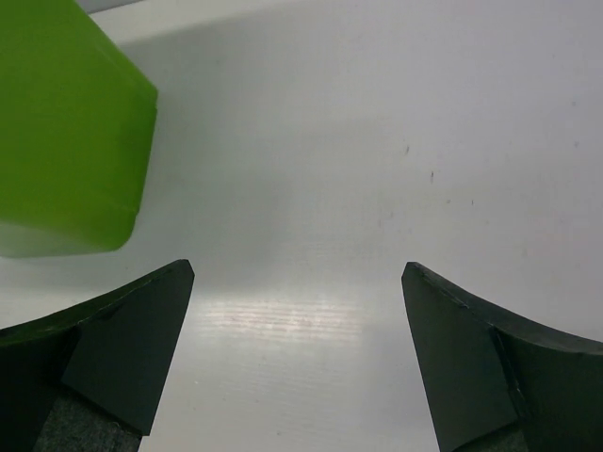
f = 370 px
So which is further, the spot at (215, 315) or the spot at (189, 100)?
The spot at (189, 100)
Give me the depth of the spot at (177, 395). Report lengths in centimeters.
35.2cm
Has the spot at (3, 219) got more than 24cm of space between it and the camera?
Yes
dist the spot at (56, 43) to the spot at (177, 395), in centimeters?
34.9cm
